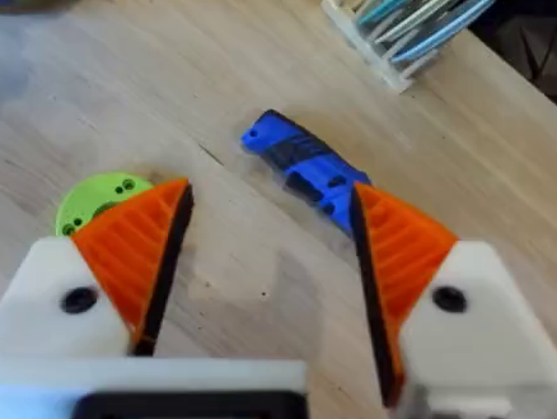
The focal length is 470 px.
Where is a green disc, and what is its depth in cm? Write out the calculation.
Pixel: (106, 189)
Opposite edges: (56, 219), (133, 175)
Apparent size = sqrt((133 - 56)^2 + (219 - 175)^2) = 89 px
Real size ≈ 6.8 cm
Depth = focal length * real size / apparent size = 470 * 6.8 / 89 = 35.9 cm
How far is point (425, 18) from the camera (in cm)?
41.1
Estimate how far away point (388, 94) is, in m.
0.486
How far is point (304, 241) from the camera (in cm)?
42.5
